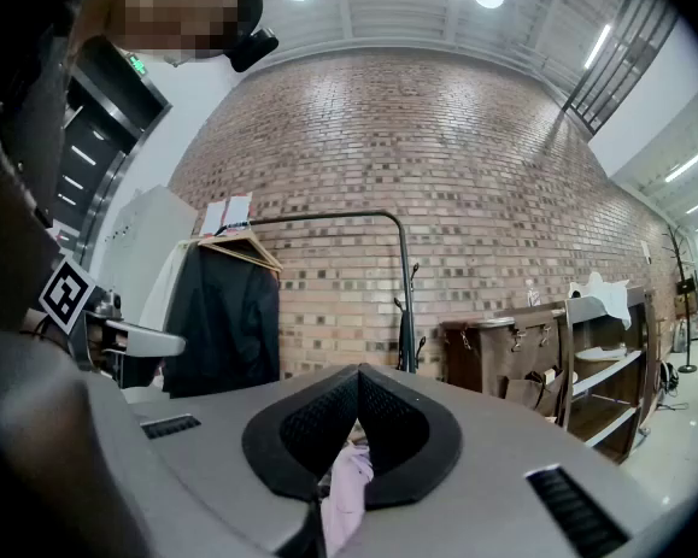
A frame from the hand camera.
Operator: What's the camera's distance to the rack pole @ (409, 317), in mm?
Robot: The camera is 654 millimetres from the rack pole @ (409, 317).
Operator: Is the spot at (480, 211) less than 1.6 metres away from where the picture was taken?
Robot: yes
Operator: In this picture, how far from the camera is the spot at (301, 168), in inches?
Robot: It's 47.5 inches away.
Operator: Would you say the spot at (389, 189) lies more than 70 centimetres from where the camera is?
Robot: yes
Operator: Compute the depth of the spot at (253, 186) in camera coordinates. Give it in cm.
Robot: About 123.9 centimetres from the camera.
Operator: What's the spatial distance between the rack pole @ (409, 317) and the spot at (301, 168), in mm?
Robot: That's roughly 1255 millimetres.
